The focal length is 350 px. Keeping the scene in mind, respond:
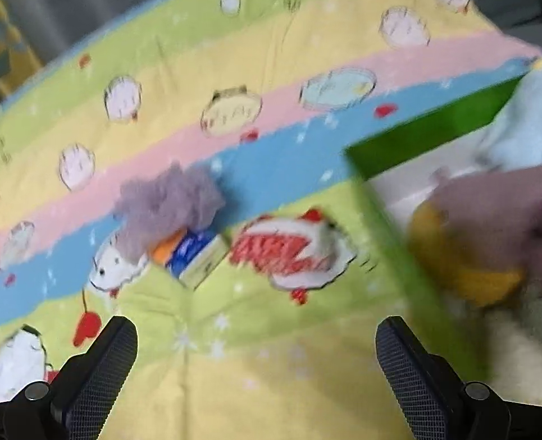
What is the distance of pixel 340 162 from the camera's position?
1.066ft

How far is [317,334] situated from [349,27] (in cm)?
43.9

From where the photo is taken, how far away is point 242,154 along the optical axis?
38.5 centimetres

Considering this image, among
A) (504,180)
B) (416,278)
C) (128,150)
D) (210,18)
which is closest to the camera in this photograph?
(504,180)

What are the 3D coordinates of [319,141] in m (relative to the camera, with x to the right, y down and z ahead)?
(0.051, -0.082, 0.355)

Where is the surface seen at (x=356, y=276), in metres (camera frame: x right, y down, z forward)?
(0.061, 0.040, 0.241)

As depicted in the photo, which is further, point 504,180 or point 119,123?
point 119,123

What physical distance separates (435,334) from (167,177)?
26.2 centimetres

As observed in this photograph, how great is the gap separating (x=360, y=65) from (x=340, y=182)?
231 mm

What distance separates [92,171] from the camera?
0.516 m

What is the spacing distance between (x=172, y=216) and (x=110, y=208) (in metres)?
0.207

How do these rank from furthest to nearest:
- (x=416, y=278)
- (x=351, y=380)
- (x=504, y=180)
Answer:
1. (x=351, y=380)
2. (x=416, y=278)
3. (x=504, y=180)

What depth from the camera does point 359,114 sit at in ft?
1.184

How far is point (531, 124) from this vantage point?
17.0cm

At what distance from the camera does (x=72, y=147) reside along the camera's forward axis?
0.507 m

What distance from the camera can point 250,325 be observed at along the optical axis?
0.808ft

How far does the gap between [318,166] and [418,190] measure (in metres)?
0.105

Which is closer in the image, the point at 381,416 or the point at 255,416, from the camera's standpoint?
the point at 381,416

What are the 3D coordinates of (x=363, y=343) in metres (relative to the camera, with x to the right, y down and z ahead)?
(0.059, 0.078, 0.207)

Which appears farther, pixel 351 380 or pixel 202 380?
pixel 202 380

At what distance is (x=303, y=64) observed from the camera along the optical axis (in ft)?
1.549

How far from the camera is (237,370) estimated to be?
0.225m

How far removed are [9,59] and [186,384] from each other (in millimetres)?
1044
